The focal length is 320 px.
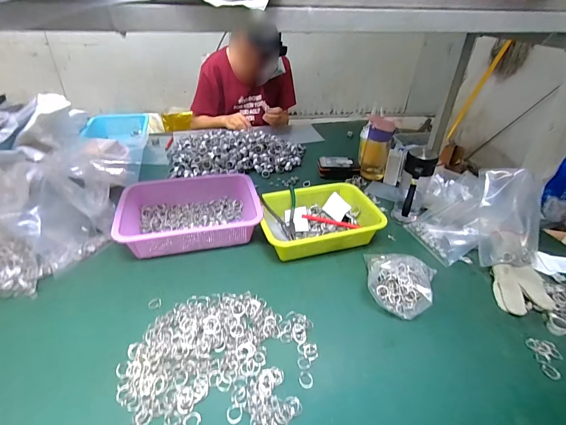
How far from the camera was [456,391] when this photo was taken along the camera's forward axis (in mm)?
463

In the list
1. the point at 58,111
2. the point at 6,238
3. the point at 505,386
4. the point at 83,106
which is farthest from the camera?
the point at 83,106

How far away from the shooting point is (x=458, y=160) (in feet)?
8.29

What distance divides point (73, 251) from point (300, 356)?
52.1cm

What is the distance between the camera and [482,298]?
2.023ft

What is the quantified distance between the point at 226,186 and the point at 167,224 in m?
0.18

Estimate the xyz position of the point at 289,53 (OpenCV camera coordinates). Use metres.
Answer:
(0.041, -1.054, 2.124)

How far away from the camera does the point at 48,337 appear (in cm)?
52.6

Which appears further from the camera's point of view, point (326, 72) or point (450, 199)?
point (326, 72)

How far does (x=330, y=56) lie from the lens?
7.213 ft

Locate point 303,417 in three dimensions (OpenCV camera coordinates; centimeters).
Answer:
(2.8, 27.6, 43.1)

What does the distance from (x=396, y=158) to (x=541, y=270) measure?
0.43m

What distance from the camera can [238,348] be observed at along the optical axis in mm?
509

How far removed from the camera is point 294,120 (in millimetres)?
2350

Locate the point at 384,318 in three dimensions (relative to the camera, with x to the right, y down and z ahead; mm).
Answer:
(182, 189, 574)

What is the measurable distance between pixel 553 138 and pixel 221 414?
2.678 feet

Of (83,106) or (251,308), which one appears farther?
(83,106)

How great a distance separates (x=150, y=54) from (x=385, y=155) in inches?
62.97

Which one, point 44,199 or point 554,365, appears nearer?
point 554,365

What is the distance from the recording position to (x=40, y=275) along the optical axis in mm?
616

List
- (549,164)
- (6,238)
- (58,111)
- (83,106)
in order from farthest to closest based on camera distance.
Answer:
(83,106)
(58,111)
(549,164)
(6,238)

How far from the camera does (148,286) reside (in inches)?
25.08

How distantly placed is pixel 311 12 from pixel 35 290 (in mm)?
676
